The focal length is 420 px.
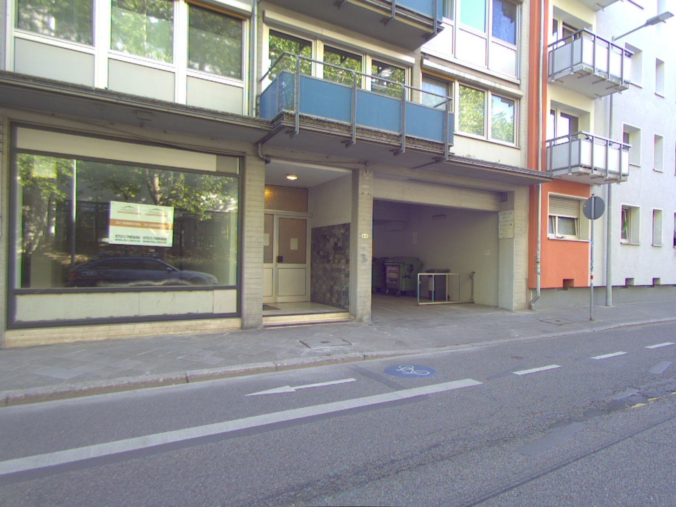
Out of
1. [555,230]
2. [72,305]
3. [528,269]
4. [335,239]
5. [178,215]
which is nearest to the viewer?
[72,305]

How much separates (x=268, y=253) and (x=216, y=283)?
118 inches

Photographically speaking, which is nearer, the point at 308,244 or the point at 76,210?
the point at 308,244

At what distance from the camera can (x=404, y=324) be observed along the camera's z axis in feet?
29.8

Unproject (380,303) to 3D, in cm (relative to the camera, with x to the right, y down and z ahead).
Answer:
(121, 138, 1188)

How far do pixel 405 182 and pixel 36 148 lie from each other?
300 inches

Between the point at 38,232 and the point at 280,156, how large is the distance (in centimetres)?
711

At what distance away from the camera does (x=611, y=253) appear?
46.2ft

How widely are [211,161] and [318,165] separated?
2.34 meters

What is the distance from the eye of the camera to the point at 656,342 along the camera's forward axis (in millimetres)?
7665

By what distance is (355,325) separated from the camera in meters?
8.70

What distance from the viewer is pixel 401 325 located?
355 inches

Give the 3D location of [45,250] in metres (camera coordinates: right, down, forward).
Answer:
(-7.57, -0.06, 11.14)

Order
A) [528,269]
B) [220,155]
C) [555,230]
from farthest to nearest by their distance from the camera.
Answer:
[555,230] > [528,269] > [220,155]

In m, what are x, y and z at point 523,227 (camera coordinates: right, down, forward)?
(5.51, -0.75, 12.13)

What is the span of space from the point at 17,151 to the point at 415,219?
12.2 metres

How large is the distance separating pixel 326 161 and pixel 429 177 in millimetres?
3001

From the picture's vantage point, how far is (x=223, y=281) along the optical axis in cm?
887

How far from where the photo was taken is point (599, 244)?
1367 cm

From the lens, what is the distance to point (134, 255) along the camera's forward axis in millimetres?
20040

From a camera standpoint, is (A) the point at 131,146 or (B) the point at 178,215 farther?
(B) the point at 178,215

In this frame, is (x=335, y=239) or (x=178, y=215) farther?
(x=178, y=215)

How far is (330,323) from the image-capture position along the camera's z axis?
28.5 feet
